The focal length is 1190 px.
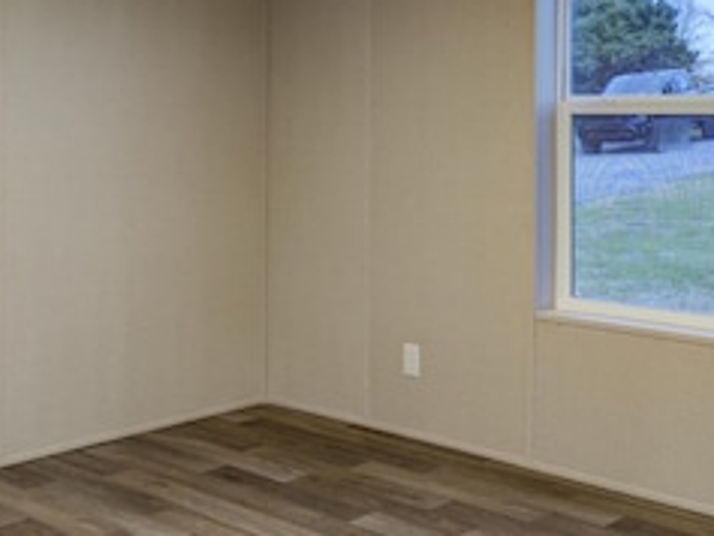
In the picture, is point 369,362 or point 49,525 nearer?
point 49,525

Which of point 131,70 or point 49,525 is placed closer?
point 49,525

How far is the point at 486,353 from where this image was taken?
4.62m

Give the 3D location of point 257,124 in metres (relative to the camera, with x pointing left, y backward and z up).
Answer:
(0.45, -5.27, 0.64)

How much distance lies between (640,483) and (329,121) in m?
1.92

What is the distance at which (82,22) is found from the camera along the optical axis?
4.49 metres

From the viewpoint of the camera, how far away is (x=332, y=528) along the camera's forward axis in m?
3.88

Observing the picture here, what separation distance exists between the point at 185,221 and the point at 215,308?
1.42ft

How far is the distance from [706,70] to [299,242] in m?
1.92

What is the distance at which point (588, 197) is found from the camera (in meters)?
4.43

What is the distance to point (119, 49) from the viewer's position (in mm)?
4642

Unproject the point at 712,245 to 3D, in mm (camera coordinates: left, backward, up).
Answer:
(-1198, -4129, 84)

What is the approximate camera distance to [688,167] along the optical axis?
13.6 ft

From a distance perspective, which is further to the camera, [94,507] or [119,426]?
[119,426]

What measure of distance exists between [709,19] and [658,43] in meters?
0.20

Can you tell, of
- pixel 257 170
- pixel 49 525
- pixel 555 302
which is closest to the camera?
pixel 49 525

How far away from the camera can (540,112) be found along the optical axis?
14.4 feet

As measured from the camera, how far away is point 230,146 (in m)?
5.16

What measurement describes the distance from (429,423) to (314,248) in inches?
35.8

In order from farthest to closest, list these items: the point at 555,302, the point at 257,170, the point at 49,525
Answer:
1. the point at 257,170
2. the point at 555,302
3. the point at 49,525

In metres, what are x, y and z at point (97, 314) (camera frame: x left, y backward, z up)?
(1.03, -4.68, -0.18)

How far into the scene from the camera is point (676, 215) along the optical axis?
421 cm

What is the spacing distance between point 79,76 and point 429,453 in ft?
6.57
